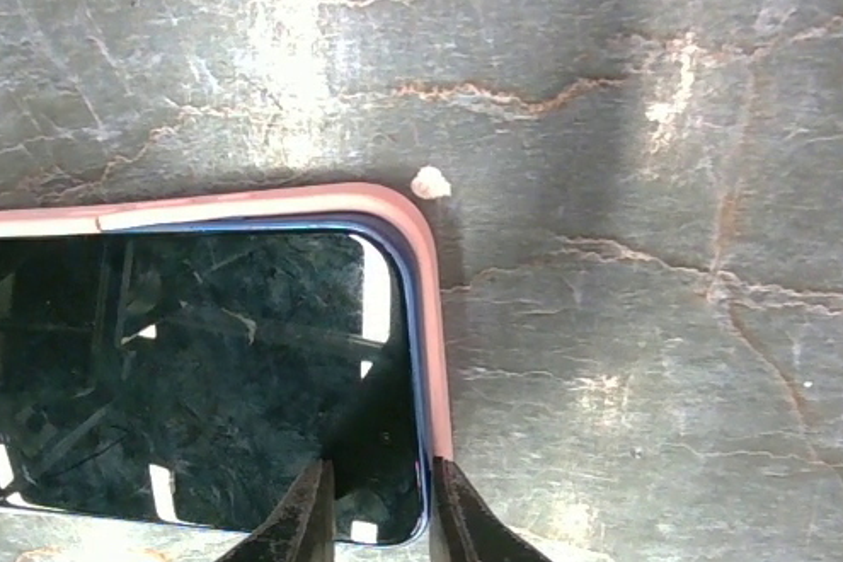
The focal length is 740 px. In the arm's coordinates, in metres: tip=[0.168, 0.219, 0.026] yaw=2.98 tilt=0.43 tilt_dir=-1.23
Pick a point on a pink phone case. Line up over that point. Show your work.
Pink phone case: pixel (351, 198)
Going straight down, the gripper lands at: (391, 452)
Error right in the image: about -0.008 m
Error up in the image: about 0.053 m
Image right, in the arm's axes = (cos(yaw), sin(yaw)) = (cos(2.98), sin(2.98)) = (-0.987, 0.161)
Image up, in the arm's axes = (-sin(yaw), cos(yaw)) = (-0.161, -0.987)
Move = error right * image right + error up * image up = -0.008 * (-0.987, 0.161) + 0.053 * (-0.161, -0.987) = (-0.001, -0.054) m
Target = tip + move = (0.168, 0.219) + (-0.001, -0.054) = (0.167, 0.165) m
Distance to move = sqrt((-0.001)^2 + (-0.054)^2) = 0.054 m
Lined up already (within 0.02 m)? 0.054 >= 0.02, so no
